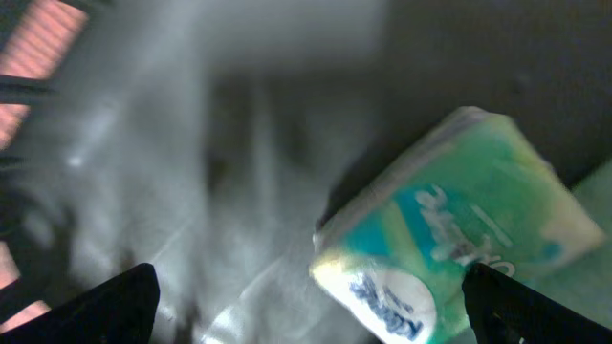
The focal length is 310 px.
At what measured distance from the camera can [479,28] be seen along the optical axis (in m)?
0.101

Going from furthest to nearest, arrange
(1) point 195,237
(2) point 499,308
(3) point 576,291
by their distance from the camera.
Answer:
(1) point 195,237
(3) point 576,291
(2) point 499,308

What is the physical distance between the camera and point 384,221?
0.093 m

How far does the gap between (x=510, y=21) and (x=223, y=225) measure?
12.5cm

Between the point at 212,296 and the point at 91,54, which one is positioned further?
the point at 212,296

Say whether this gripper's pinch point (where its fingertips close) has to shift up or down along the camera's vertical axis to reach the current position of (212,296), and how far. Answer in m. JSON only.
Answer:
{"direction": "down", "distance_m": 0.020}

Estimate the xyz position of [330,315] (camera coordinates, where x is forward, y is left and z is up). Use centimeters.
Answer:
(13.2, -0.9, -6.1)

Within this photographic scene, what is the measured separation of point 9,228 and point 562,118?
203 millimetres

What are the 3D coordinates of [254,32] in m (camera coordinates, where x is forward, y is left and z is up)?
(0.105, 0.018, 0.048)

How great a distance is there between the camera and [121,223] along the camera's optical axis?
0.420 feet

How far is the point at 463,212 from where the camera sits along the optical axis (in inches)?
3.47

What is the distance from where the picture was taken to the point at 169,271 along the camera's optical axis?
13.2 cm

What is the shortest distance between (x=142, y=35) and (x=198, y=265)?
9.0cm

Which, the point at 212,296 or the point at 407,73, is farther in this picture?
the point at 212,296

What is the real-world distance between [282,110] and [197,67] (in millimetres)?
33

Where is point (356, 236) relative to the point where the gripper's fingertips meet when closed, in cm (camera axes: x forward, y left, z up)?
(0.1, -1.6, 1.4)

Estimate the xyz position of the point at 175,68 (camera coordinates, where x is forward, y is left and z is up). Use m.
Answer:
(0.108, 0.046, 0.036)

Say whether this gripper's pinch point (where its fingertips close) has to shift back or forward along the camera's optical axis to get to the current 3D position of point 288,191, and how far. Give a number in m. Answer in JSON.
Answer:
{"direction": "forward", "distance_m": 0.024}

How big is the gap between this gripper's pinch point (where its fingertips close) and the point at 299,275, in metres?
0.034

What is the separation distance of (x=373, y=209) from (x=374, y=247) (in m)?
0.012

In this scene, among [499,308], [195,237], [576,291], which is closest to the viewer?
[499,308]

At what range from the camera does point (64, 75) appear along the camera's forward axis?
0.324 feet

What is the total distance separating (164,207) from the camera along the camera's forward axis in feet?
0.409

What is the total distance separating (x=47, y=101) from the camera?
0.332 ft

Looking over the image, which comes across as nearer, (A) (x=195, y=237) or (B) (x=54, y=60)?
(B) (x=54, y=60)

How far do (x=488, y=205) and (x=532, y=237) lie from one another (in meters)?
0.016

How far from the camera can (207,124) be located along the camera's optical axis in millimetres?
114
